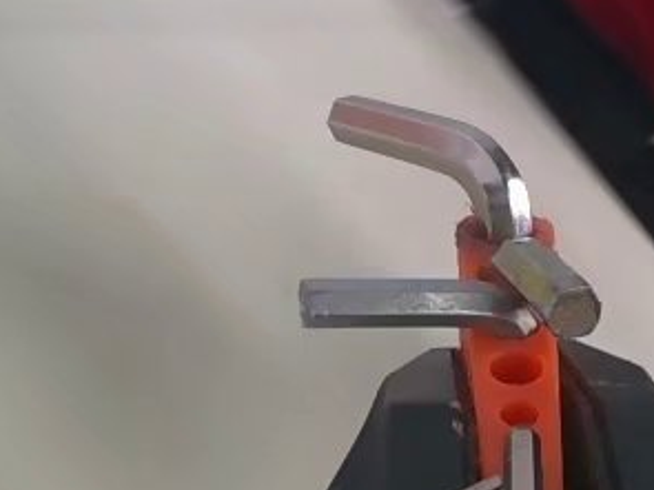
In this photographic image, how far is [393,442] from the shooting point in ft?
0.24

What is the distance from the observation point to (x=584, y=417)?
7.6 cm

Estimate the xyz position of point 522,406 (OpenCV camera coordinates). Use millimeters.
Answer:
(17, 14, 75)

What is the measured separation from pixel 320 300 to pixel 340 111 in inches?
1.37

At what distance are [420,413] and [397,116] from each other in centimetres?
3.7

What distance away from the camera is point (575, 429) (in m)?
0.08

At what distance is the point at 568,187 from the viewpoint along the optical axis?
2.274ft

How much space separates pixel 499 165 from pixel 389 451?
3.3 cm

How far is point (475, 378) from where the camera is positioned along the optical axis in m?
0.08

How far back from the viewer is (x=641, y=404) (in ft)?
0.25

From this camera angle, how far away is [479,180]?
3.49 inches

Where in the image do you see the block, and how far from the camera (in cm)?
(504, 366), 7.9 cm

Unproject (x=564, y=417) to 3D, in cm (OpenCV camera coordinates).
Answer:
(2.2, 1.6, 7.9)

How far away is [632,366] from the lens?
0.269ft

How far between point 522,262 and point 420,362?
1.6 cm
